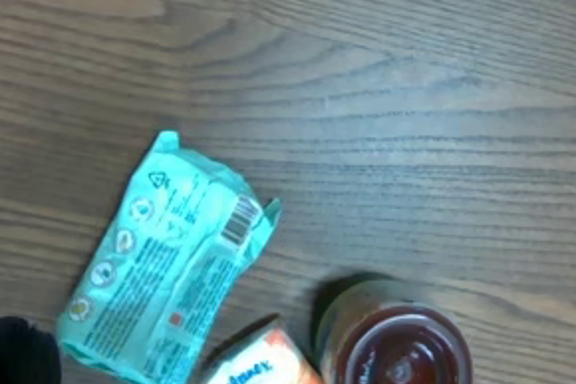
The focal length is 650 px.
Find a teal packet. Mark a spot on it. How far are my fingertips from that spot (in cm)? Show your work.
Where the fingertips would meet: at (345, 359), depth: about 9.5 cm
Teal packet: at (193, 225), depth: about 33.5 cm
Ahead = object depth - fingertip depth = 33.5 - 9.5 = 24.0 cm
Right of the fingertips: about -8.1 cm
Down from the fingertips: about 1.5 cm
Straight-line distance = sqrt(ahead^2 + right^2 + down^2) = sqrt(24.0^2 + (-8.1)^2 + 1.5^2) = 25.4 cm
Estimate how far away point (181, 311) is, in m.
0.33
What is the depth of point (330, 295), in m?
0.36
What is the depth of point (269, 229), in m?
0.34
